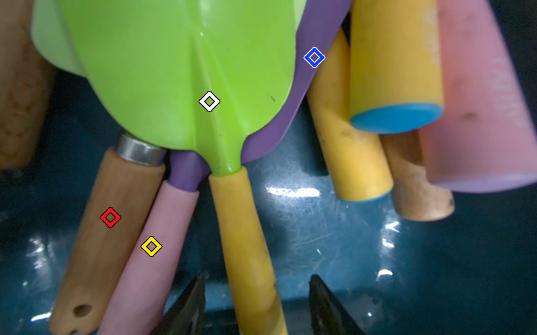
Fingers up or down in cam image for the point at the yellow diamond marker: Up.
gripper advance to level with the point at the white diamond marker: 10 mm.
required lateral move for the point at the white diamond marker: Left.
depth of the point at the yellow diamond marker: 81 mm.
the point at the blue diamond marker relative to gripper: 22 mm to the right, 89 mm up, 24 mm forward.
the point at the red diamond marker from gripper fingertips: 71 mm.
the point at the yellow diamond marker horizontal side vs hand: Left.
